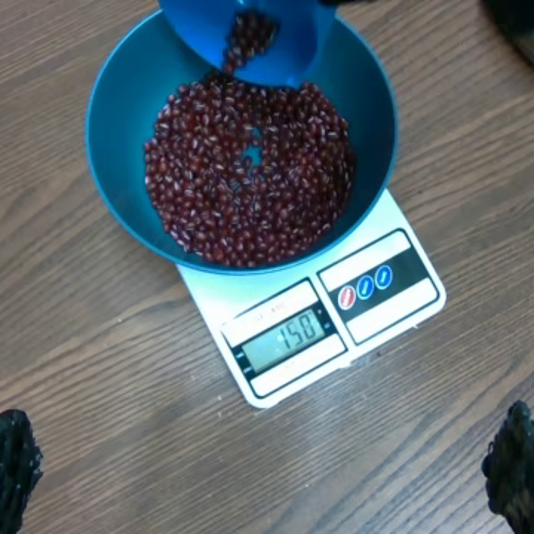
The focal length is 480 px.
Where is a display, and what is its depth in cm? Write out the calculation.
Location: (281, 341)
Edges: (249, 359), (318, 321)
Span in the image = √((318 - 249)² + (359 - 321)²) = 79 px
Physical span ≈ 5.2 cm
Distance from the camera = focal length · physical span / span in the image = 480 · 5.2 / 79 = 31.6 cm
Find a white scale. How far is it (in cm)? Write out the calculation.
Location: (301, 318)
Edges: (215, 341), (416, 239)
Span in the image = √((416 - 215)² + (341 - 239)²) = 225 px
Physical span ≈ 15.3 cm
Distance from the camera = focal length · physical span / span in the image = 480 · 15.3 / 225 = 32.6 cm
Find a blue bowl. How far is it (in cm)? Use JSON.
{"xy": [153, 64], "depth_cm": 29.3}
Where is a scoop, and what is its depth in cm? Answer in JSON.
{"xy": [205, 42], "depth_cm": 26.4}
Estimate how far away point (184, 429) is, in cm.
32.2
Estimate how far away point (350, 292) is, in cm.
32.5
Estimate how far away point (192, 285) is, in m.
0.324
